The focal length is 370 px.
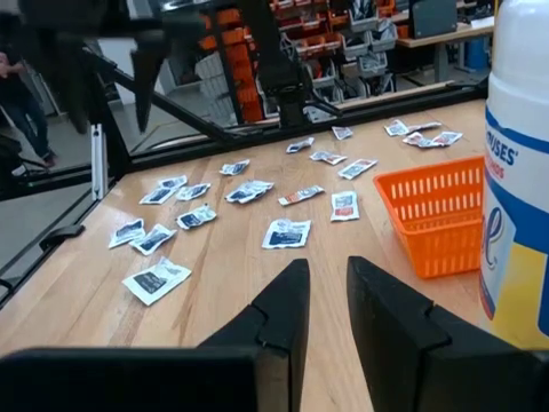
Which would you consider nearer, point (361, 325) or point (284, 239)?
point (361, 325)

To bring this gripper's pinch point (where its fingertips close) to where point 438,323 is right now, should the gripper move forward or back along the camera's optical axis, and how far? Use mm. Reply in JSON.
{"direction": "back", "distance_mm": 44}

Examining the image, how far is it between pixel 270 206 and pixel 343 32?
6.800 feet

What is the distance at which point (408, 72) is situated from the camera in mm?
2610

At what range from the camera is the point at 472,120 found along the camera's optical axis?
0.598 meters

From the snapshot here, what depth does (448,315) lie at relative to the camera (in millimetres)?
68

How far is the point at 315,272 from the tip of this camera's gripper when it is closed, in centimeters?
24.7

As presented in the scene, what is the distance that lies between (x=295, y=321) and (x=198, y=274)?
34.0 cm

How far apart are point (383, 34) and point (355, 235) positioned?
217.2 cm

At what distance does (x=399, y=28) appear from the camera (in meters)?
2.309

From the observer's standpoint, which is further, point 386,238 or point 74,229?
point 74,229

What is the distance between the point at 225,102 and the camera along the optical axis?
301.2cm

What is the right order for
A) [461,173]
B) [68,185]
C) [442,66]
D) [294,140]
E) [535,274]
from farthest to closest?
1. [442,66]
2. [68,185]
3. [294,140]
4. [461,173]
5. [535,274]

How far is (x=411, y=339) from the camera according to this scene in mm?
61

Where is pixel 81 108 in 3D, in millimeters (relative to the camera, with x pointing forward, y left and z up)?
(335, 172, 87)

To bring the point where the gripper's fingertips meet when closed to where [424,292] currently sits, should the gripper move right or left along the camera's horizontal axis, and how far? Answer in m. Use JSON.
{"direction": "right", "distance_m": 0.107}

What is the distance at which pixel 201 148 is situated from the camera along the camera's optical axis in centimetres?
74.4

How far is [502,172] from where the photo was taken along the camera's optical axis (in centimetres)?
11.3

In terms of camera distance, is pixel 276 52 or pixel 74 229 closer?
pixel 74 229

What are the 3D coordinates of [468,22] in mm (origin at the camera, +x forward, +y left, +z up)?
(2175, -1166, 1103)

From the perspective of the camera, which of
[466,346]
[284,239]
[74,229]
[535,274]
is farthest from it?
[74,229]

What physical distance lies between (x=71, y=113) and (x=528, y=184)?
0.345 meters

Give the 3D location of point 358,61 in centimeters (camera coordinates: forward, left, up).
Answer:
(225.2, -51.7, 88.6)

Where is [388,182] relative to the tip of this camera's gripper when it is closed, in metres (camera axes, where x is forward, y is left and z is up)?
(0.256, -0.099, 0.042)

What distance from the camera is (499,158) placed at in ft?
0.373

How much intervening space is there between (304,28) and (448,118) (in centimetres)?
188.9

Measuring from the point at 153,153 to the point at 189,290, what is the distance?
485mm
